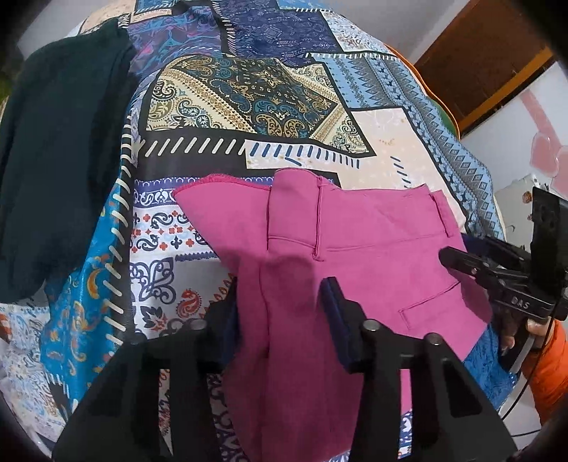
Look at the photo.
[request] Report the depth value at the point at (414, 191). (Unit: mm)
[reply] approx. 196mm
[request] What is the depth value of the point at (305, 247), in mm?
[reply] approx. 119mm
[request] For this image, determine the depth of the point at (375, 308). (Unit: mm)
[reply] approx. 120mm
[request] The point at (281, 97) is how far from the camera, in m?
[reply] approx. 0.193m
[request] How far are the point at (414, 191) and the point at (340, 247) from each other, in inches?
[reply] approx. 5.2in
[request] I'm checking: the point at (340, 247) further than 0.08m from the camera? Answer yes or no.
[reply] yes
